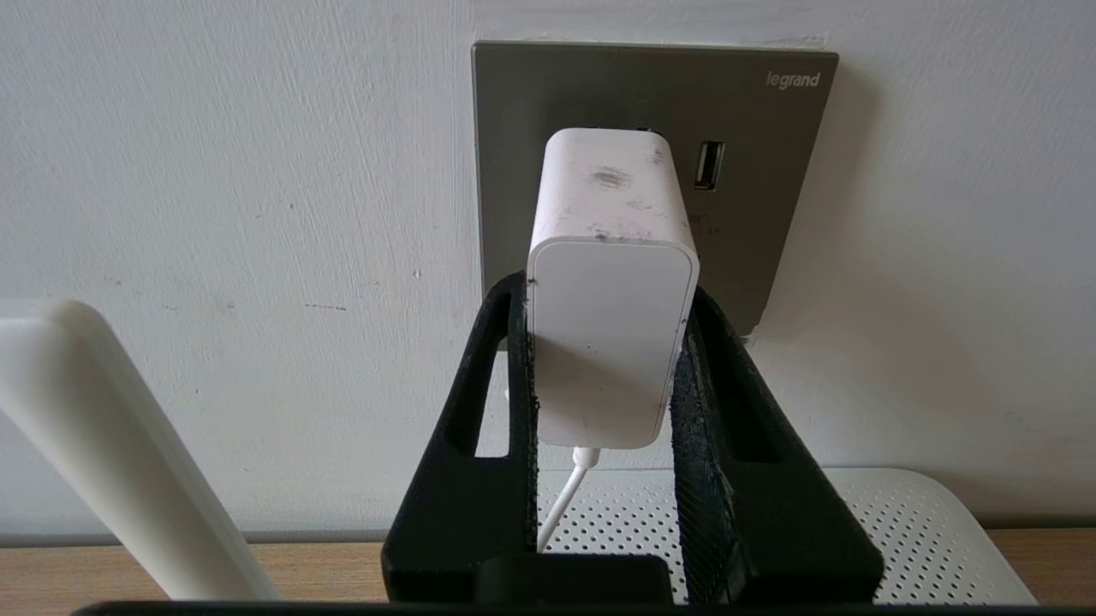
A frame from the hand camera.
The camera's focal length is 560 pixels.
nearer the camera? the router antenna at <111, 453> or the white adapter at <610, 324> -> The router antenna.
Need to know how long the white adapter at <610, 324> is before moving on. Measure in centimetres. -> About 7.5 centimetres.
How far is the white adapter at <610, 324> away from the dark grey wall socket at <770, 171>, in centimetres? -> About 7.6 centimetres.
